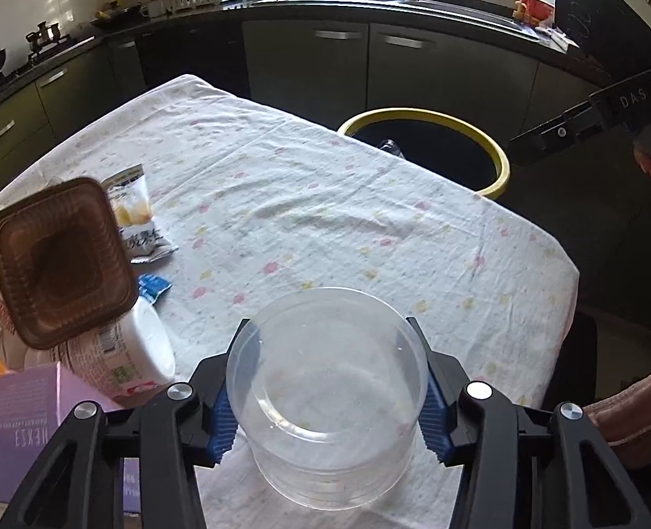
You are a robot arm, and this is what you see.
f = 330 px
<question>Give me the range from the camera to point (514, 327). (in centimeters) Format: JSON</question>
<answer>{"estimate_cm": 17.7}</answer>
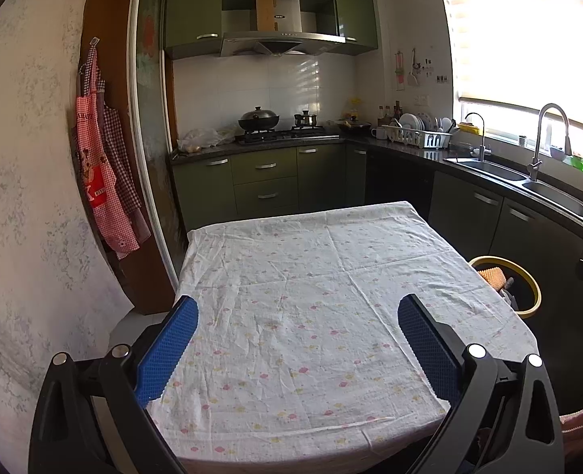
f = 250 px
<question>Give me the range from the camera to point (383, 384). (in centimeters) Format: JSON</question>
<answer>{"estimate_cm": 24.7}</answer>
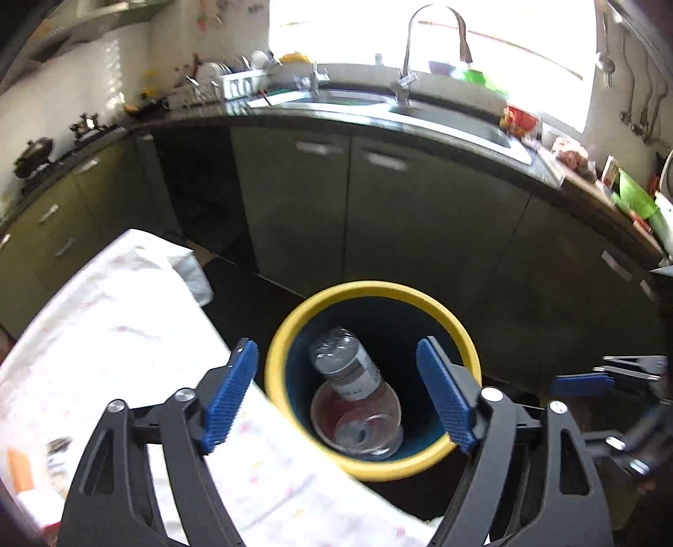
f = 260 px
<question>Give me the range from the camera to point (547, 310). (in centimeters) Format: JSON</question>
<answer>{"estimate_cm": 51.0}</answer>
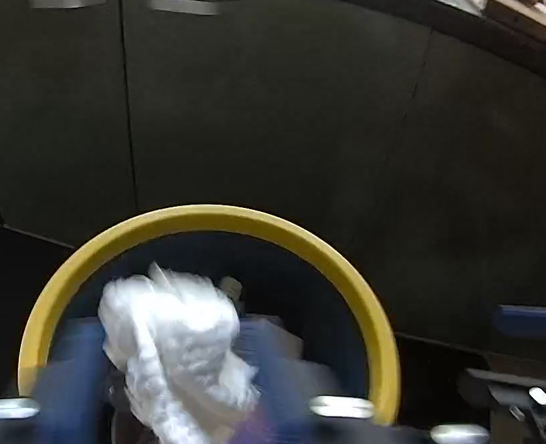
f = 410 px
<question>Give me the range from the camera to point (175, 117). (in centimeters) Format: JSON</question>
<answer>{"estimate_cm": 60.0}</answer>
